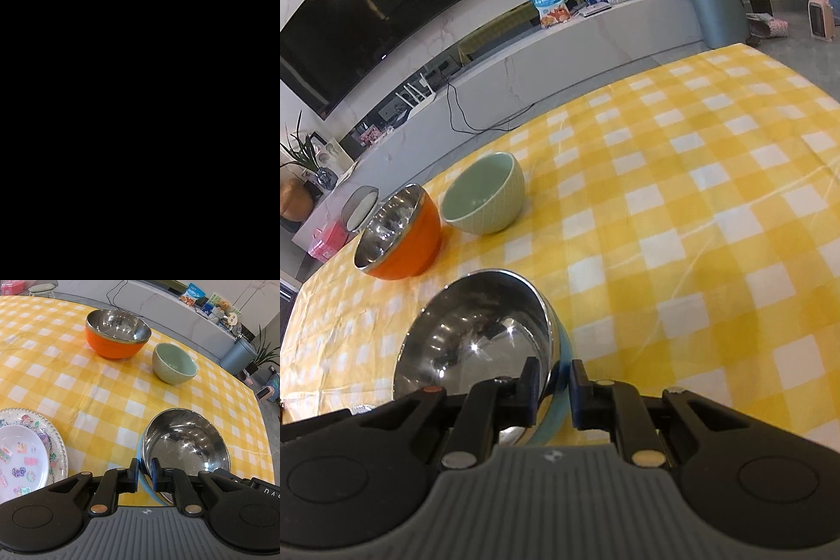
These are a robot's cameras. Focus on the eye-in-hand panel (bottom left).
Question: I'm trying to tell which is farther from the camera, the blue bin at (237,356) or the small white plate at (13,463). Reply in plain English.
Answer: Between the blue bin at (237,356) and the small white plate at (13,463), the greater distance from the camera belongs to the blue bin.

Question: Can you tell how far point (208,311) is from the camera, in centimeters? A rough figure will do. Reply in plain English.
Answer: Point (208,311) has a depth from the camera of 133 cm.

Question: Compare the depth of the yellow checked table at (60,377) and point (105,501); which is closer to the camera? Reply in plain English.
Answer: Comparing the yellow checked table at (60,377) with point (105,501), the nearer to the camera is point (105,501).

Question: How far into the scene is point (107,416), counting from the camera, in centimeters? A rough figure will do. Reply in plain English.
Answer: From the viewpoint of this photo, point (107,416) is 24 cm away.

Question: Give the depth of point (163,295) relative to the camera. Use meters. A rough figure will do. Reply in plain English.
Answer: Point (163,295) lies at roughly 1.16 m from the camera.

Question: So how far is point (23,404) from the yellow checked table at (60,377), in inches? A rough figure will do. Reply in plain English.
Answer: distance from point (23,404) to the yellow checked table at (60,377) is roughly 3 in

